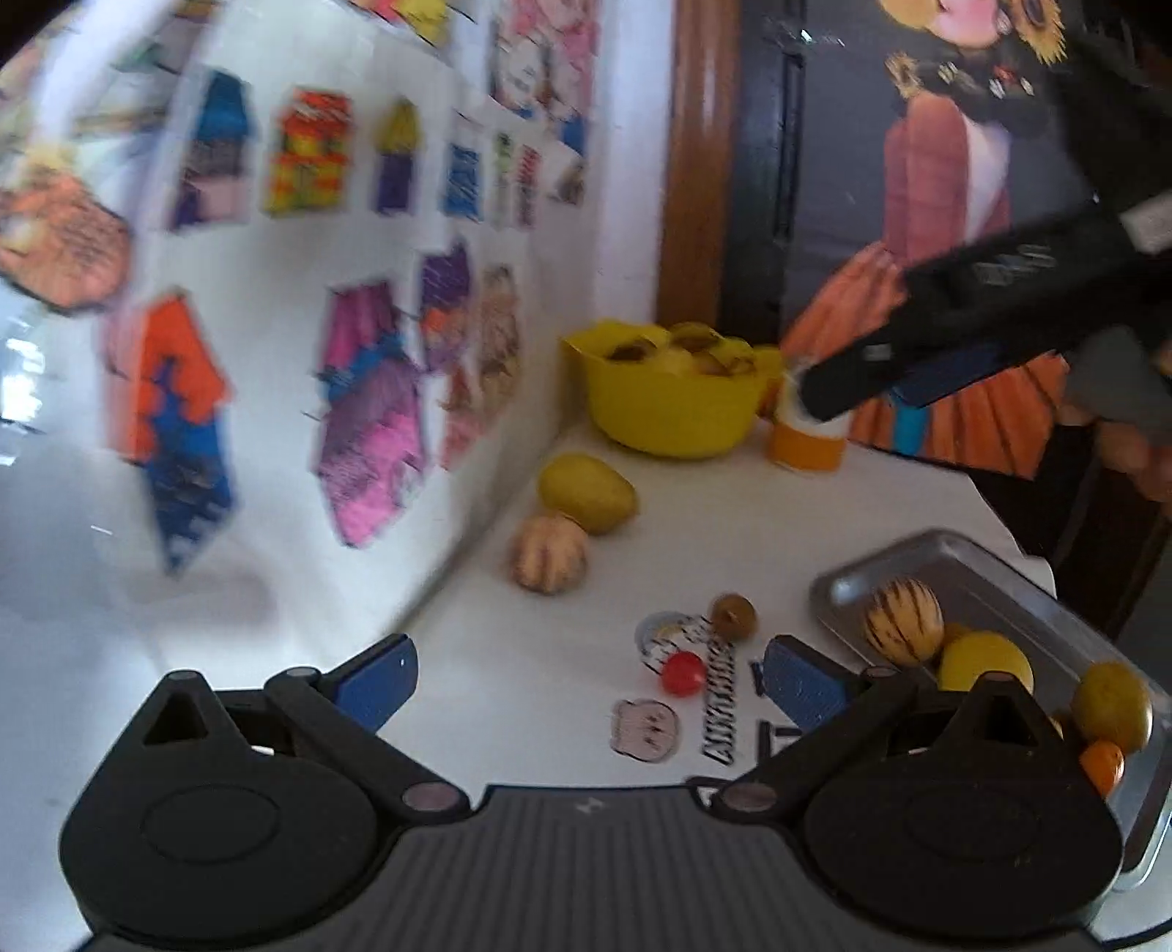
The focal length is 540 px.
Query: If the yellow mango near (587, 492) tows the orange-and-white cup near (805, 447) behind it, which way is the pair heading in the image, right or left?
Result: left
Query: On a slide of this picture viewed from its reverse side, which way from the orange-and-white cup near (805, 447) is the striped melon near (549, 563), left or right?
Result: right
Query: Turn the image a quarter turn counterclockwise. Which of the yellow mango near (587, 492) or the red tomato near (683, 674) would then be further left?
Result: the yellow mango
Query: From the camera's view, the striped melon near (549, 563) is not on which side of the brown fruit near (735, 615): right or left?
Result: right
